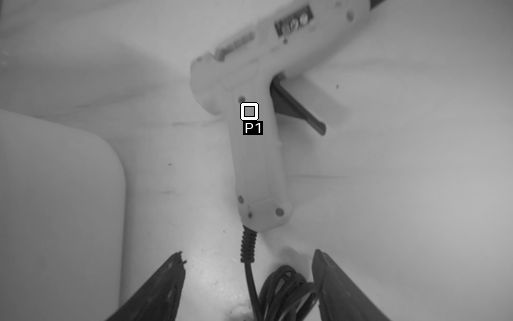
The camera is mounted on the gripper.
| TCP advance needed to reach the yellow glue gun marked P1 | 0.04 meters |
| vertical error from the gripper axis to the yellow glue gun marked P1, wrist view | up: 0.06 meters |
